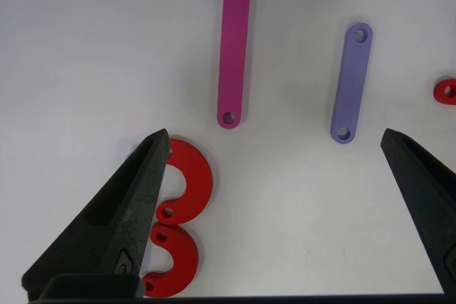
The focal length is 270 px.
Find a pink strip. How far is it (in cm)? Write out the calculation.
Pixel: (232, 71)
Edges: (219, 62), (244, 64)
Size in pixels = √((244 − 219)² + (64 − 62)²) = 25 px
Real size ≈ 1.8 cm
Depth = focal length × real size ÷ size in pixels = 270 × 1.8 ÷ 25 = 19.4 cm
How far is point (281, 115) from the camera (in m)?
0.213
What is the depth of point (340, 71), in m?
0.204
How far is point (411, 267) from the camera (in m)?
0.245
